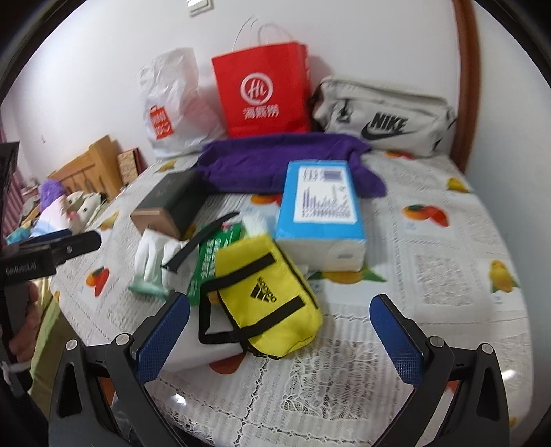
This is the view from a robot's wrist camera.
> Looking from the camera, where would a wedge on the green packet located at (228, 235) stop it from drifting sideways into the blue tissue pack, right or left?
Right
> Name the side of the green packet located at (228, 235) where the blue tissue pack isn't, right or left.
Left
